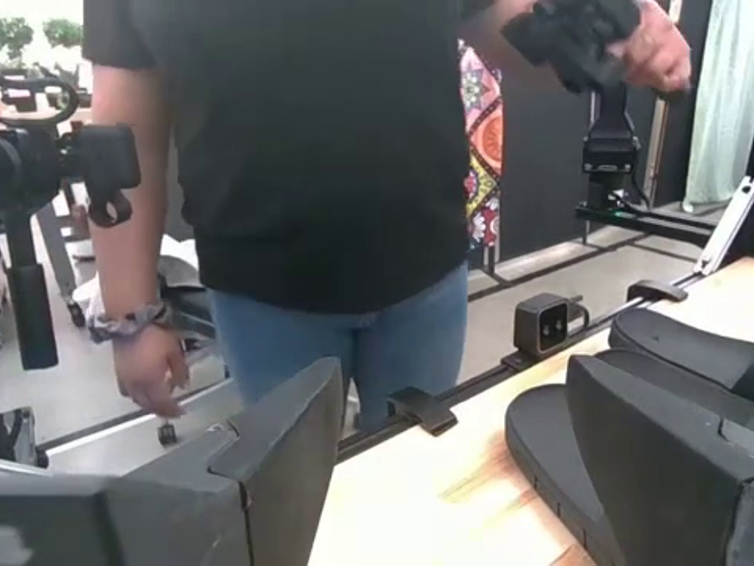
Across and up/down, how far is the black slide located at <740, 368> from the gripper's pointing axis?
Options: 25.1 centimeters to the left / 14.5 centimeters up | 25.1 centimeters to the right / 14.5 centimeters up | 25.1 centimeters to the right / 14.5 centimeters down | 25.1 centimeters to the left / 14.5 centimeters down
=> 25.1 centimeters to the right / 14.5 centimeters down
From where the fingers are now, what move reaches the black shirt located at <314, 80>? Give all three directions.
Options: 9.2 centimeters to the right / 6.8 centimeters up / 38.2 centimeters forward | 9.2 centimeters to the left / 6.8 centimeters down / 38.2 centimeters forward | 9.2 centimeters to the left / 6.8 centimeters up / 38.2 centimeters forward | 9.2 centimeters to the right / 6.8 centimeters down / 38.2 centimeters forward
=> 9.2 centimeters to the left / 6.8 centimeters up / 38.2 centimeters forward
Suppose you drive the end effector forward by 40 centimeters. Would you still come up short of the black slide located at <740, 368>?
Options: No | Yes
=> No
